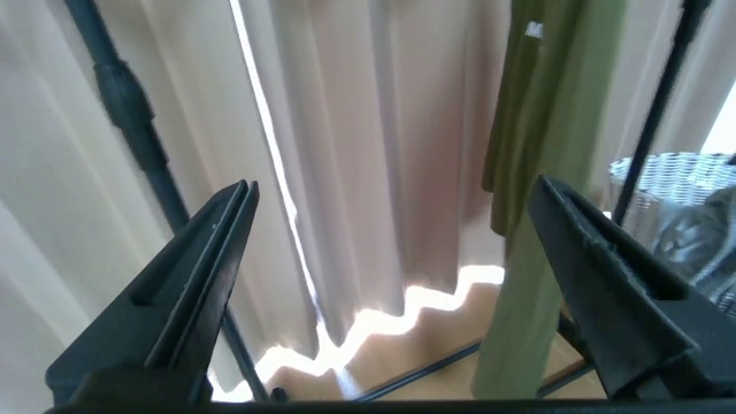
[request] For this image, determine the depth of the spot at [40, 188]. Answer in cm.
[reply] 55.5 centimetres
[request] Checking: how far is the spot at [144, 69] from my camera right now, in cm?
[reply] 53.5 centimetres
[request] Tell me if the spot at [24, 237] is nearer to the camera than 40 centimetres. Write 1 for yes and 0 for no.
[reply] 0
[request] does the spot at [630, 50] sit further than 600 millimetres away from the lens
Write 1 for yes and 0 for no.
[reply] 1
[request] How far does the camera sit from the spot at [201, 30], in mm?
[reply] 516 millimetres
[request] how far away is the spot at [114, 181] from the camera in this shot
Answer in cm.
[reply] 58.3 centimetres
